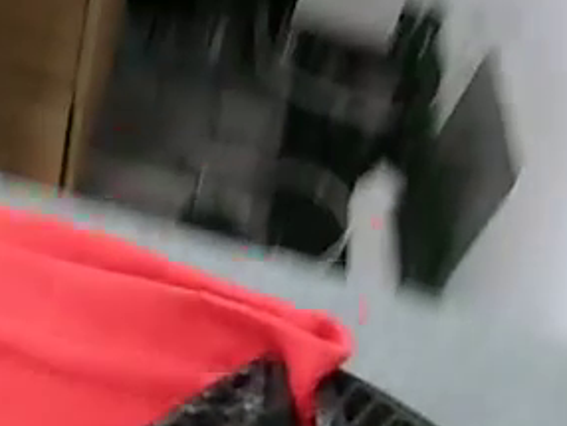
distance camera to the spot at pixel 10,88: 1.12 metres
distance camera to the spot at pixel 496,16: 1.29 metres
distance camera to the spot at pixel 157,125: 1.42 metres
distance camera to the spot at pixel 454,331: 0.52 metres
